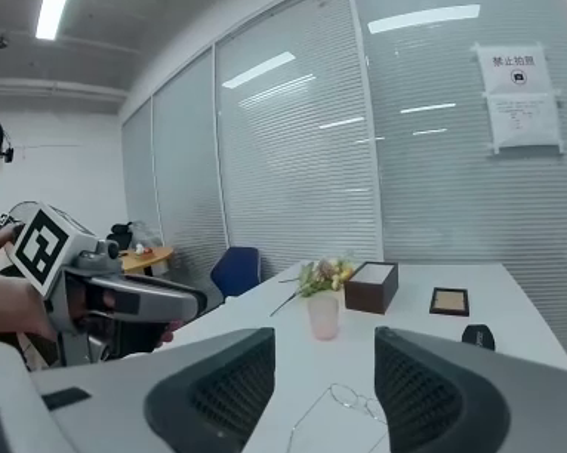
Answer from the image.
depth from camera for the spot at pixel column 132, row 172
No need to be exact.

2.91 m

So how far away from us is the spot at pixel column 521, row 273 in this picture? No need to be exact.

0.64 m

Estimate the distance from the camera to the spot at pixel column 282, row 354. No need to be exact.

0.50 m

Which is closer to where the photo was taken from, the spot at pixel column 245, row 225 or the spot at pixel column 215, row 388?

the spot at pixel column 215, row 388

Range to the spot at pixel column 508, row 237? No need to be exact.

0.67 m

What's the distance to the spot at pixel column 311, row 246 from the camera position? No need to be exact.

1.28 m

